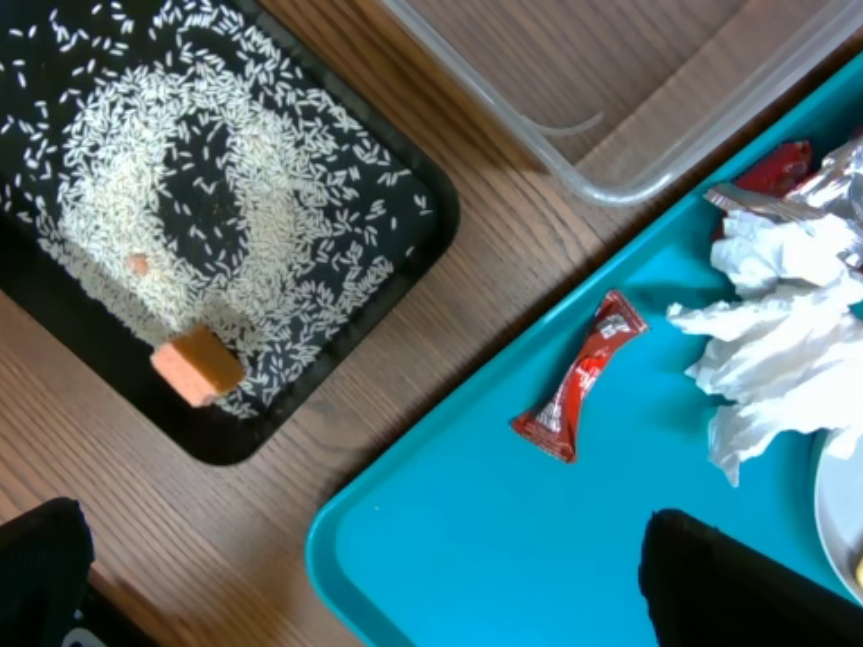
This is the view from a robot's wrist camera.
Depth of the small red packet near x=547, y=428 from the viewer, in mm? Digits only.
291
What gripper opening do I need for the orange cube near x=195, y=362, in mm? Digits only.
36
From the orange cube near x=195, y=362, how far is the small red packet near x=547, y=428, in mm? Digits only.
178
